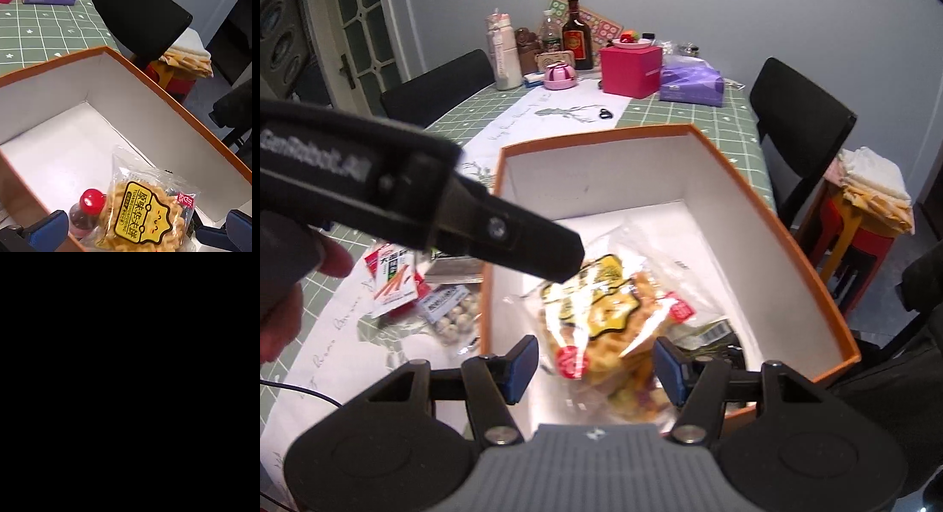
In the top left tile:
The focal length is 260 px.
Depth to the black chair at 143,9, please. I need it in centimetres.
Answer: 63.6 cm
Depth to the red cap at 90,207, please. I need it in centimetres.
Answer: 20.8 cm
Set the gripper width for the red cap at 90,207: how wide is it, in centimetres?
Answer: 2.1 cm
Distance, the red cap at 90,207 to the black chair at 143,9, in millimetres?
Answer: 619 mm
